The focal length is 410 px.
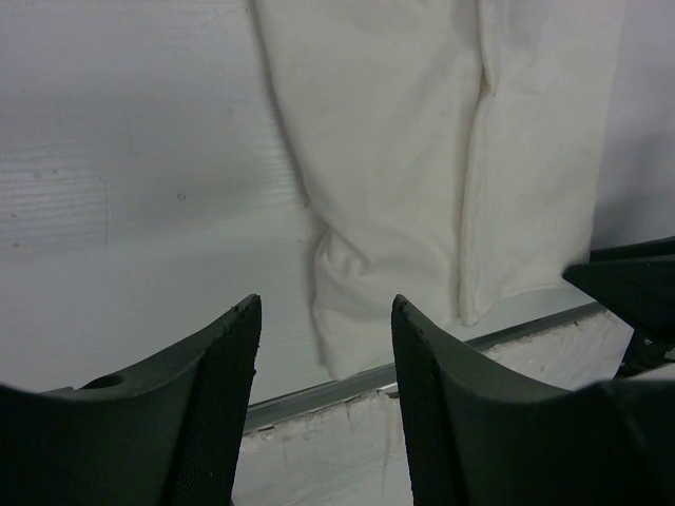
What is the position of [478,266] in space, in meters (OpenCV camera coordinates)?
(0.095, 0.007, 0.293)

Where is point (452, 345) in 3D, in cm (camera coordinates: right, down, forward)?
(2.6, 2.2, 10.0)

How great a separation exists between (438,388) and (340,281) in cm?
16.2

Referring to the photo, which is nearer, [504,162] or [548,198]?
[504,162]

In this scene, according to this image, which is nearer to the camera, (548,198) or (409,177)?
(409,177)

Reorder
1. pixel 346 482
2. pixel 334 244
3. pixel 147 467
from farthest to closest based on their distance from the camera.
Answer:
1. pixel 346 482
2. pixel 334 244
3. pixel 147 467

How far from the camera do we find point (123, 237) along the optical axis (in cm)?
19.6

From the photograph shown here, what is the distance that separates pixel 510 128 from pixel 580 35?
0.219ft

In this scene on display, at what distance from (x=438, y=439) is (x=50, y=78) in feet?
0.625

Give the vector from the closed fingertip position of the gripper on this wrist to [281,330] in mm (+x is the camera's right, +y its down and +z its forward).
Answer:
(-31, 21, 107)

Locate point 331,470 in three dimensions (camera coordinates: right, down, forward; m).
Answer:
(-0.010, 0.167, 0.317)

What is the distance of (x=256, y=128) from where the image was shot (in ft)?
0.657

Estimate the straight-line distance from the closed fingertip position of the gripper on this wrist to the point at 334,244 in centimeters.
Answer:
8.6

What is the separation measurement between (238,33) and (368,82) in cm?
6.8

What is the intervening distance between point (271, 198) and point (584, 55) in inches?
8.52

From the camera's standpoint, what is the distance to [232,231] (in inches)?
8.54

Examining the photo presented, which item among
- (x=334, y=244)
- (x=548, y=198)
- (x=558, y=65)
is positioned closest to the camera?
(x=334, y=244)

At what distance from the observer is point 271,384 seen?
0.269 metres

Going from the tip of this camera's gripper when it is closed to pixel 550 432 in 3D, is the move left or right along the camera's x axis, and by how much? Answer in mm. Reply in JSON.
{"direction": "right", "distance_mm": 32}

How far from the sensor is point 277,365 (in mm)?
264

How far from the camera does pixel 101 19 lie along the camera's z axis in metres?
0.160

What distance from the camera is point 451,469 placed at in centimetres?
7.4

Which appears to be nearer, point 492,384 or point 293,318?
point 492,384

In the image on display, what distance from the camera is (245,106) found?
19.4 centimetres

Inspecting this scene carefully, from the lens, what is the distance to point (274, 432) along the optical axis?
27.7cm

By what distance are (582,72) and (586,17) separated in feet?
0.105

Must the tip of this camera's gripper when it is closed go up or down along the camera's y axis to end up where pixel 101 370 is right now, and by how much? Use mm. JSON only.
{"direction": "down", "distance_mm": 37}
